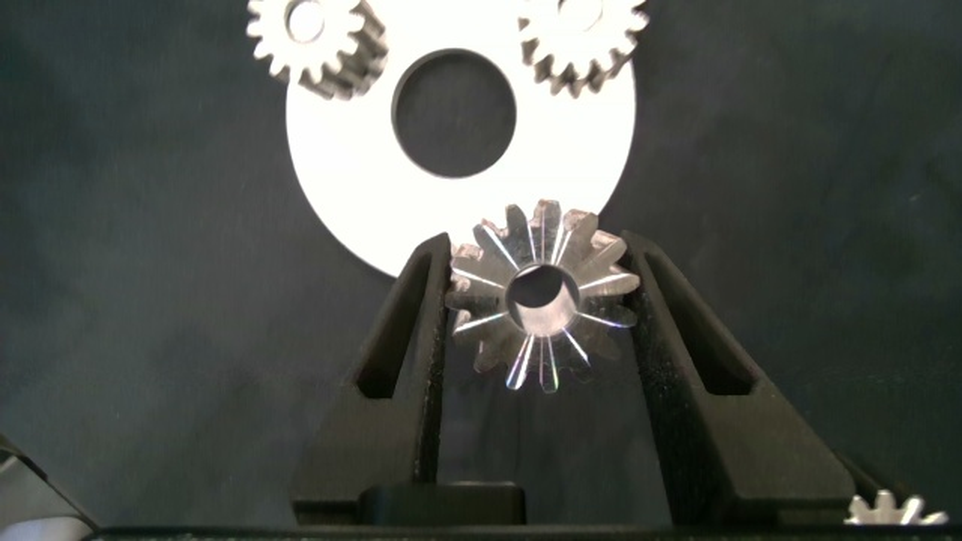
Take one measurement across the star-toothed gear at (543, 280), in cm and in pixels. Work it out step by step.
Actual size ≈ 3.7 cm
Endpoints: (533, 371), (553, 202)
Size in pixels = √((553 - 533)² + (371 - 202)²) = 170 px
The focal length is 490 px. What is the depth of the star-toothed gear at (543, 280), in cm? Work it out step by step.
Depth = focal length · actual size / size in pixels = 490 · 3.7 / 170 = 10.7 cm
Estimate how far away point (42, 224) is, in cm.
22.2
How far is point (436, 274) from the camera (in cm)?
10.3
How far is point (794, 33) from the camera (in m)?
0.178
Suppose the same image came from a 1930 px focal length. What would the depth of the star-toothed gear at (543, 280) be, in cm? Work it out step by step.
Depth = focal length · actual size / size in pixels = 1930 · 3.7 / 170 = 42.0 cm
